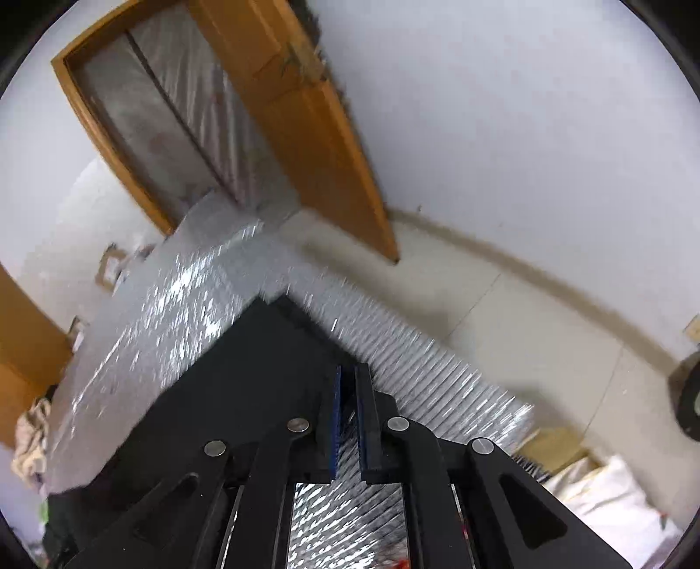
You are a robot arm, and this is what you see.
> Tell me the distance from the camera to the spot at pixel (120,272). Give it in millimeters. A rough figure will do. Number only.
987
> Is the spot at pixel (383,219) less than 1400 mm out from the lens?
yes
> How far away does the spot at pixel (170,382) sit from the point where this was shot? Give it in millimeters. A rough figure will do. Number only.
221
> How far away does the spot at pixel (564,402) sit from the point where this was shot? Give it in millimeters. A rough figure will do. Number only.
537
